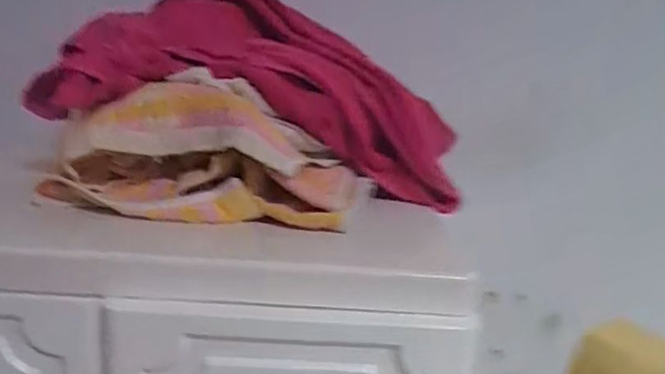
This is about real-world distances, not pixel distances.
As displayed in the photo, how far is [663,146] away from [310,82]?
1.334 feet

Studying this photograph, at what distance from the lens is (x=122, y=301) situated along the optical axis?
356 mm

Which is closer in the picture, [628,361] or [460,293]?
[460,293]

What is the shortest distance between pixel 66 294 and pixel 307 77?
248 mm

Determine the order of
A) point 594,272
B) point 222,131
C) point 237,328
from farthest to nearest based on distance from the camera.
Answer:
point 594,272, point 222,131, point 237,328

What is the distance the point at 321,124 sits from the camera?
19.66 inches

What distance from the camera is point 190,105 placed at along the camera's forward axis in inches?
18.04

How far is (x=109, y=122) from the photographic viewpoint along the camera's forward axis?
1.529ft

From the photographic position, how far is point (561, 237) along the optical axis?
2.378 feet

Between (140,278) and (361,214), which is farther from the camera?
(361,214)

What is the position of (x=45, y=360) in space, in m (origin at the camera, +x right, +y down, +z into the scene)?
(-0.192, 0.117, 0.374)

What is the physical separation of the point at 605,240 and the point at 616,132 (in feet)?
0.610

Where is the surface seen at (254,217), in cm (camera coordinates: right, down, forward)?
(-6.1, 2.4, 44.1)

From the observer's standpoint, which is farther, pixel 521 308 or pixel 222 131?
pixel 521 308

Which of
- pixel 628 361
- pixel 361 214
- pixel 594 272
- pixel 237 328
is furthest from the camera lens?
pixel 594 272

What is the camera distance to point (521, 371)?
78.4 cm

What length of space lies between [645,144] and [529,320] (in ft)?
0.969

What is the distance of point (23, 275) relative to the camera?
357mm

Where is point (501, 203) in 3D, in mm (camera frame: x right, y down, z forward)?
(209, 20, 701)

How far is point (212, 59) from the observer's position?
47.9 centimetres

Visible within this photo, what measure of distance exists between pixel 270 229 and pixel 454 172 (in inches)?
11.45

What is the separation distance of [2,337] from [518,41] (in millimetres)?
440

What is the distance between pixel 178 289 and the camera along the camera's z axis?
36.0 centimetres
